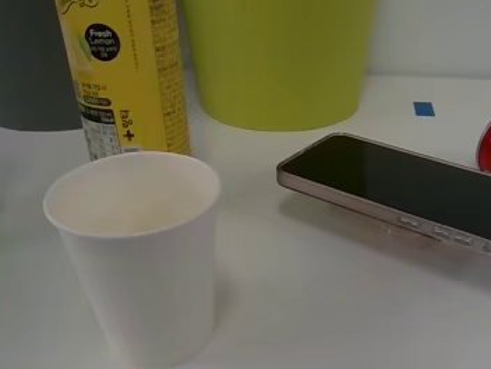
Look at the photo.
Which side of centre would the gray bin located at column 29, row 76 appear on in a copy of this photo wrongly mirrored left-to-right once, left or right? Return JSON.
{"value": "right"}
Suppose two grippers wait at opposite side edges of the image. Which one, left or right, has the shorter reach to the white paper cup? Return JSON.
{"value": "left"}
